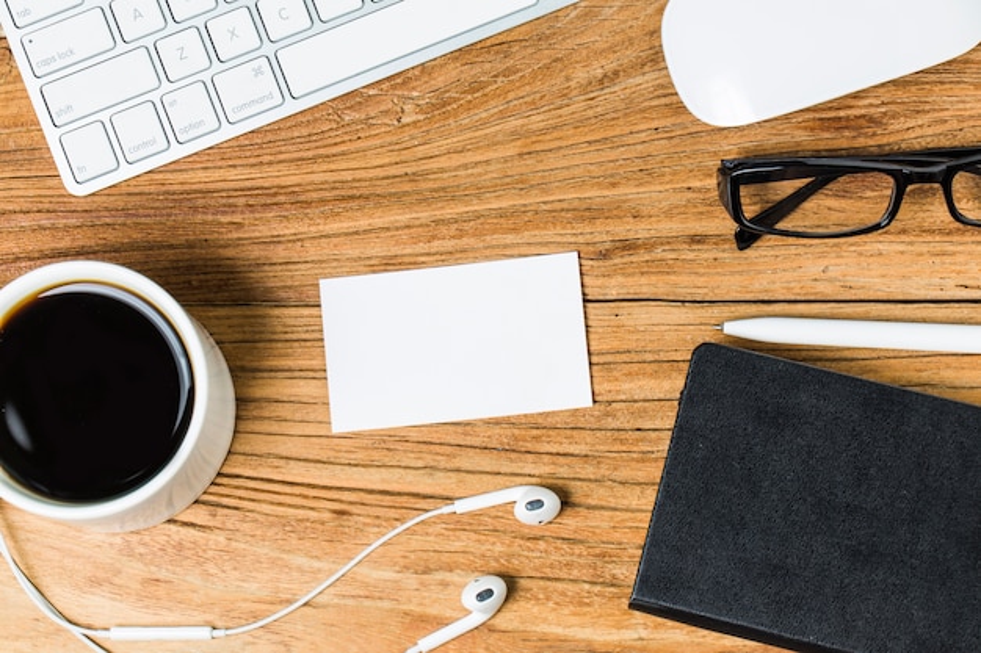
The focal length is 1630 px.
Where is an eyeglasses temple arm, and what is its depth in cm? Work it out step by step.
Location: (782, 210)
Edge pixels: (737, 241), (839, 174)
Span in the image = √((839 − 737)² + (241 − 174)²) = 122 px
True span ≈ 4.3 cm
Depth = focal length × true span ÷ span in the image = 1630 × 4.3 ÷ 122 = 57.5 cm
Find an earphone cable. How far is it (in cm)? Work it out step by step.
Location: (334, 577)
Edge pixels: (215, 636), (450, 505)
Span in the image = √((450 − 215)² + (636 − 505)²) = 269 px
True span ≈ 9.4 cm
Depth = focal length × true span ÷ span in the image = 1630 × 9.4 ÷ 269 = 57.0 cm
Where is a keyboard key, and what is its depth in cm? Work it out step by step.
Location: (101, 86)
Edge pixels: (47, 107), (152, 66)
Span in the image = √((152 − 47)² + (107 − 66)²) = 113 px
True span ≈ 3.8 cm
Depth = focal length × true span ÷ span in the image = 1630 × 3.8 ÷ 113 = 54.8 cm
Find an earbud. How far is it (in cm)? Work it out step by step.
Location: (524, 503)
Edge pixels: (455, 501), (561, 505)
Span in the image = √((561 − 455)² + (505 − 501)²) = 106 px
True span ≈ 3.7 cm
Depth = focal length × true span ÷ span in the image = 1630 × 3.7 ÷ 106 = 56.9 cm
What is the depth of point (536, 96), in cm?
57.3
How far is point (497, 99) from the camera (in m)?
0.57
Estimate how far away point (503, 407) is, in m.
0.57
